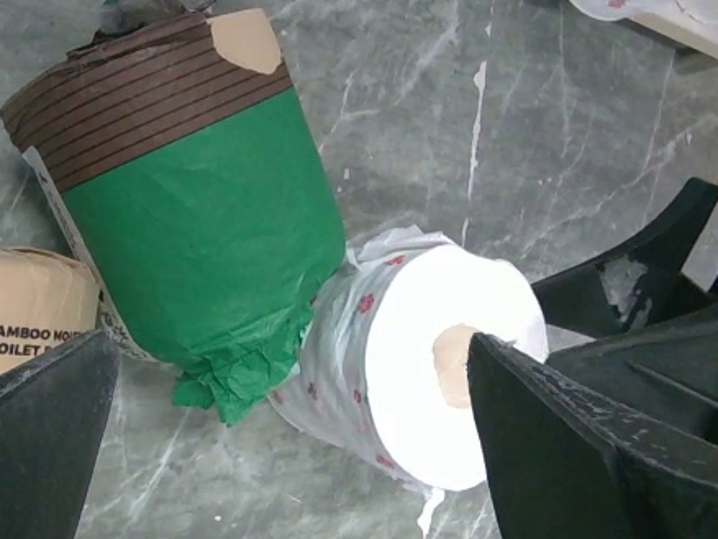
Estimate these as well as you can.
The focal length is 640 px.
How far forward must the end effector still travel before its fingertips come level with the white roll near (x=379, y=390)?
About 50 millimetres
I need to line up with the white roll near (x=379, y=390). How far sideways?
25 millimetres right
